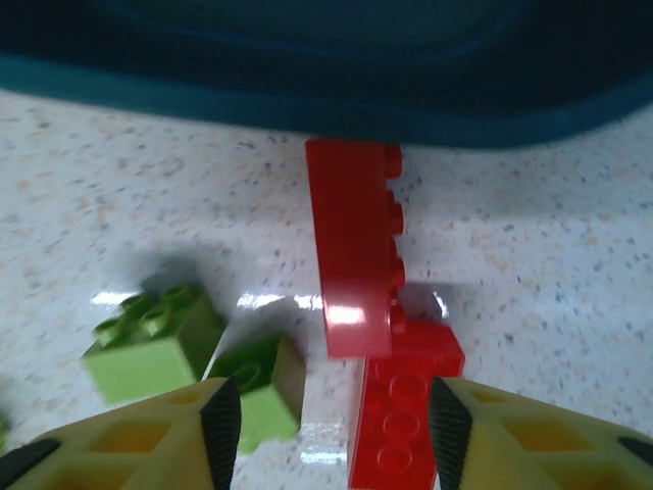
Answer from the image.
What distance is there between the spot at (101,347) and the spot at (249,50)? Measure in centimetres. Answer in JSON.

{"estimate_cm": 9.9}

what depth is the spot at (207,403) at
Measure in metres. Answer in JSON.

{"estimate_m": 0.075}

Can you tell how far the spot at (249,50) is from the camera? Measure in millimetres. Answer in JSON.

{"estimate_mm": 113}

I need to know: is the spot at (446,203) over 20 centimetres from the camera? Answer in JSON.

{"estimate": false}

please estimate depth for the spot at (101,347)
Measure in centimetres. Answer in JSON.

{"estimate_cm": 12.1}

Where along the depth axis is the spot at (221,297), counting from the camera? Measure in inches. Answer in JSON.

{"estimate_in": 5.7}

